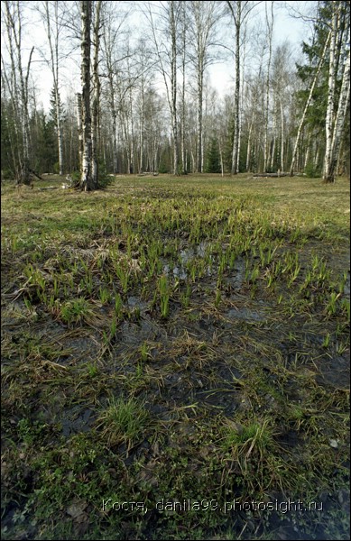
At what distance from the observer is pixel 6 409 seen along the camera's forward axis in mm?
1623

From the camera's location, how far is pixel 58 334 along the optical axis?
90.1 inches

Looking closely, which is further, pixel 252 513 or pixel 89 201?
pixel 89 201

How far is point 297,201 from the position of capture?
24.2 feet

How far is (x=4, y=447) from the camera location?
142cm

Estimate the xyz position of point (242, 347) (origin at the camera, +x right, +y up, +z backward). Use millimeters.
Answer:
(532, -615, -2236)

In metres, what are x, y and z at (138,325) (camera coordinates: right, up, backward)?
(-0.33, -0.49, -2.50)

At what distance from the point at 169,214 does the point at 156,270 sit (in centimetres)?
251

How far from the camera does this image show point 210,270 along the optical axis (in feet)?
11.7

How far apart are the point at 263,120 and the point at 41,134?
24509 mm

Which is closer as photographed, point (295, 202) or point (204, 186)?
point (295, 202)

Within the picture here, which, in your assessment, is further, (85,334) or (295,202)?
(295,202)

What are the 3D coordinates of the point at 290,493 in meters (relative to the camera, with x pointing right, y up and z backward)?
(0.53, -1.03, -1.29)

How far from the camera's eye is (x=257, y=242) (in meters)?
4.34

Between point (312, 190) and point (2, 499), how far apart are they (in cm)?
1050

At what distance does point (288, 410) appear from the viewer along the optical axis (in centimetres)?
167

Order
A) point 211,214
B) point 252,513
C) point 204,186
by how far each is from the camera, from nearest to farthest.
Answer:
1. point 252,513
2. point 211,214
3. point 204,186

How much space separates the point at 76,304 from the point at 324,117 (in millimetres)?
19179

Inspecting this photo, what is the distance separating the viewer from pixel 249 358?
2.11m

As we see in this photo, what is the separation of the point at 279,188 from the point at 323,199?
3.73 m

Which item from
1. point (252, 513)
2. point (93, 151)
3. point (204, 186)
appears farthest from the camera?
point (204, 186)

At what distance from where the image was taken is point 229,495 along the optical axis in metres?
1.29

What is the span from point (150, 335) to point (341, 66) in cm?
2148
